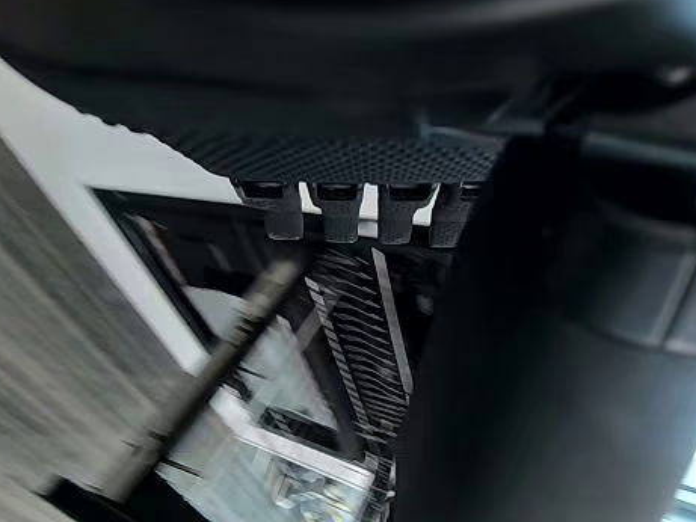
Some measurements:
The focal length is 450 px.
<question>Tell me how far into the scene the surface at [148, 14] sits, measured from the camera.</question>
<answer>4.7 cm.</answer>
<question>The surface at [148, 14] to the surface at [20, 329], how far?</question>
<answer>76.7 cm.</answer>
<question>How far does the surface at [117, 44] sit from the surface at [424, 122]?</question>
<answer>3.4 cm.</answer>
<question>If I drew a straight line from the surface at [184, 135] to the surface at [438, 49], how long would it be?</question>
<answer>4.4 cm.</answer>
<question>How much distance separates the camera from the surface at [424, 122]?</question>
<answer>5.7 cm.</answer>
